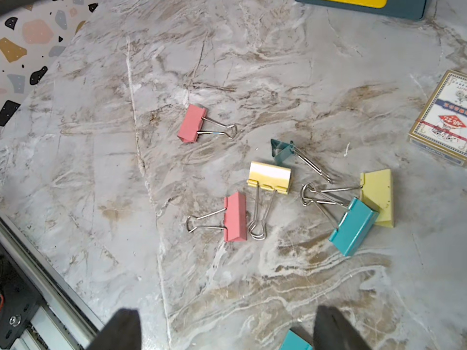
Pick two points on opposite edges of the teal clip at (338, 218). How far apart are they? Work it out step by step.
Real size ≈ 8.4 cm
Edges: (301, 190), (364, 237)
Apparent size = √((364 - 301)² + (237 - 190)²) = 79 px
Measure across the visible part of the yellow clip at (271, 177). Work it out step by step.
Real size ≈ 4.8 cm
Edges: (249, 173), (289, 181)
Apparent size = √((289 - 249)² + (181 - 173)²) = 41 px
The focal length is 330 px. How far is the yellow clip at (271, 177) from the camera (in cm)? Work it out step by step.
Depth = focal length × real size / apparent size = 330 × 4.8 / 41 = 38.6 cm
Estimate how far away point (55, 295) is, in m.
0.436
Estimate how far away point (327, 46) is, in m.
0.456
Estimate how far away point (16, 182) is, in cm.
56.4
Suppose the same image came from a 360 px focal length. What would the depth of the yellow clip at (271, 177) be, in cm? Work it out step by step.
Depth = focal length × real size / apparent size = 360 × 4.8 / 41 = 42.1 cm
